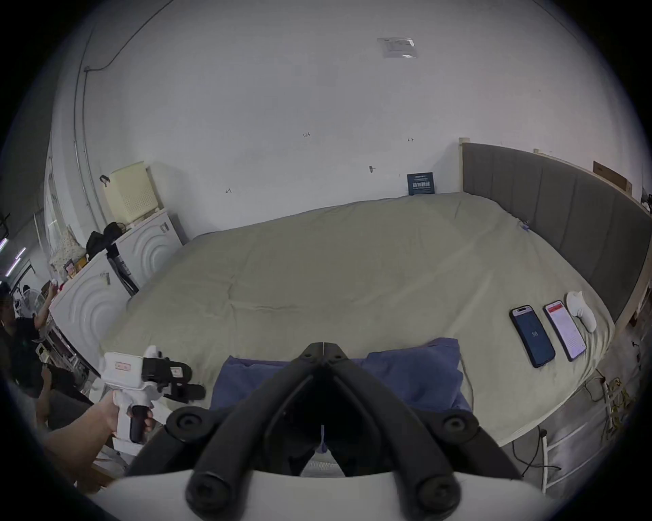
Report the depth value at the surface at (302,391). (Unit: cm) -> Estimated at 6.2 cm.
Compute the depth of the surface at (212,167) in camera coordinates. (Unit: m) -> Close to 1.109 m.
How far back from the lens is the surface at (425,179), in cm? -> Looks like 104.7 cm.
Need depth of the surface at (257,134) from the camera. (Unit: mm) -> 986 mm or so.
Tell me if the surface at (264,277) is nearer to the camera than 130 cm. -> Yes
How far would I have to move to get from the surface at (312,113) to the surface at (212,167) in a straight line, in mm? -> I'd say 778 mm.
